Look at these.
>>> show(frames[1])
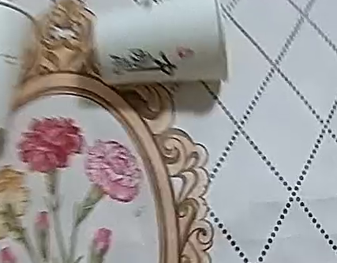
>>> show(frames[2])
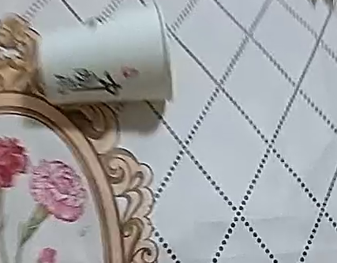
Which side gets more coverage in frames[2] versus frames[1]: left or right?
right
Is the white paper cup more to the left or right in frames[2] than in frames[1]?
left
